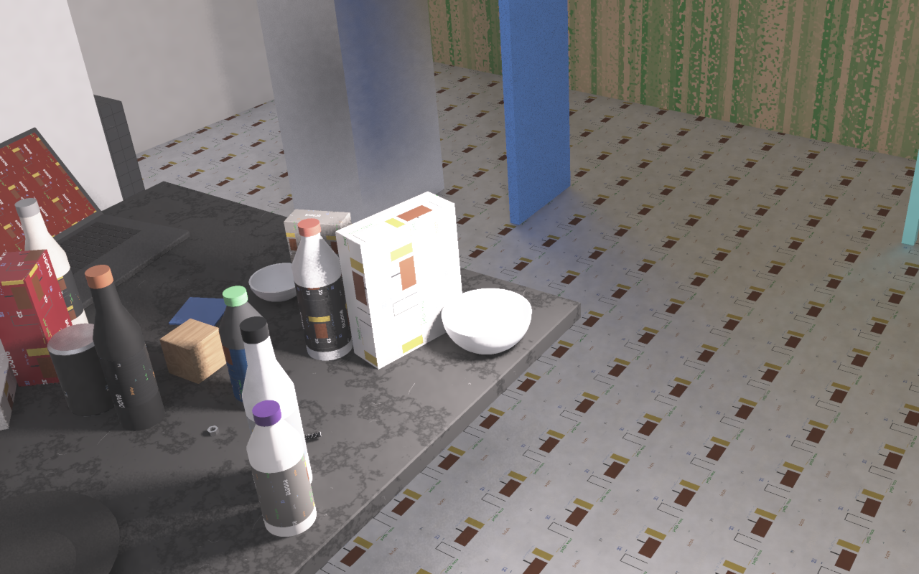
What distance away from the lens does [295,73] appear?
3016 millimetres

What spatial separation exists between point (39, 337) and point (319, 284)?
0.406 metres

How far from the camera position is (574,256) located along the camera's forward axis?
2.988 metres

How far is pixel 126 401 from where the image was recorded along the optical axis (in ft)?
4.122

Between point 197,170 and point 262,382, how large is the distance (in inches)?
114.31

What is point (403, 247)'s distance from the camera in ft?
4.302

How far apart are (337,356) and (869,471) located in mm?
1309

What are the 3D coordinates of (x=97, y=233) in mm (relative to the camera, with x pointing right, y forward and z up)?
(-673, 1779, 99)

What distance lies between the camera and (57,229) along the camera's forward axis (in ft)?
5.819

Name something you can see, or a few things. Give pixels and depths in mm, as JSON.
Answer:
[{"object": "bowl", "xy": [487, 320], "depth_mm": 1430}, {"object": "box", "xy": [30, 314], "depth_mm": 1329}]

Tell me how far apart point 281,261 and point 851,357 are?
5.041ft

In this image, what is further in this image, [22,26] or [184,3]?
[184,3]

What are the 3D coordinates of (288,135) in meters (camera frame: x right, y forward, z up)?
(-0.565, 3.173, 0.500)

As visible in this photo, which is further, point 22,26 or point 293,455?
point 22,26

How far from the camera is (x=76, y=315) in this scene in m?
1.467

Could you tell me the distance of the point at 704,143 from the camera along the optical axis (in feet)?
12.014

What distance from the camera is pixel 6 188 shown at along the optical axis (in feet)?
5.681

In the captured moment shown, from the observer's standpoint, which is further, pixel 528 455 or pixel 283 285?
pixel 528 455
